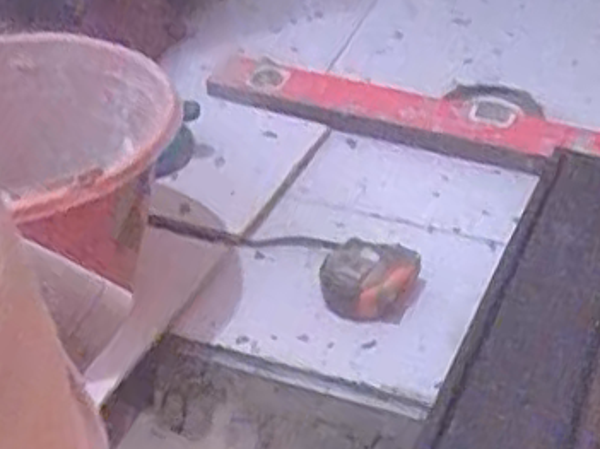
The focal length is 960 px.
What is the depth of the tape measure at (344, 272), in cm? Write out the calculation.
Opposite edges: (148, 226), (421, 266)
Physical span ≈ 23.4 cm
Span in the image = √((421 - 148)² + (266 - 226)²) = 276 px
Depth = focal length × physical span / span in the image = 960 × 23.4 / 276 = 81.4 cm
